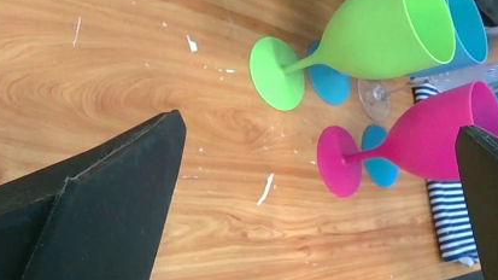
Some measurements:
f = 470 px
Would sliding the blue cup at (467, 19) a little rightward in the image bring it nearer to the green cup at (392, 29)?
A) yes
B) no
B) no
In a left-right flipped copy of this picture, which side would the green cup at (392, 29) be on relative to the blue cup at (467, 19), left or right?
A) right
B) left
A) right
